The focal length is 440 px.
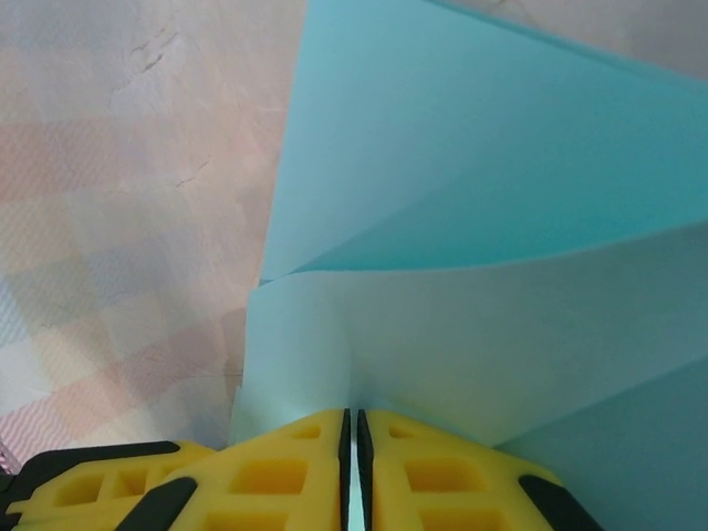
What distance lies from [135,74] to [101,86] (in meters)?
0.019

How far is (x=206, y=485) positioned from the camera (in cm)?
6.1

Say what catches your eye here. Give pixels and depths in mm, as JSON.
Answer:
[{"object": "paper", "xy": [497, 221], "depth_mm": 60}]

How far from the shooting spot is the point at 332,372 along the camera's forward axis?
0.091 meters

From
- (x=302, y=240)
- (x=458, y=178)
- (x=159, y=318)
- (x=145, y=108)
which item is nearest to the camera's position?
(x=458, y=178)

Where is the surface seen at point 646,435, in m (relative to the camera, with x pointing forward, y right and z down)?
(0.058, 0.040, 0.023)

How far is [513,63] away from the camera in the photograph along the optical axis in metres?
0.053

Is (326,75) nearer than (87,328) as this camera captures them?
Yes

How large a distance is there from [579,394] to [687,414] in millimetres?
12

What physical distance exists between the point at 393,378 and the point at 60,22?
0.429ft

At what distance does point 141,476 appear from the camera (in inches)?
4.59

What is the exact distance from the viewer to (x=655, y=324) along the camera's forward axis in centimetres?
5.3

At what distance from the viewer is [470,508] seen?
0.056 metres

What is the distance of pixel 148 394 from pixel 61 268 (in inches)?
2.72

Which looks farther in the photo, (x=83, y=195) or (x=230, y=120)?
(x=83, y=195)

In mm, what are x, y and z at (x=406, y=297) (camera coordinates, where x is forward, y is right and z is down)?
(74, 10, 5)

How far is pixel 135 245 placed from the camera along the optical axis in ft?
0.439

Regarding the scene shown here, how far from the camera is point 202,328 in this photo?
0.407ft
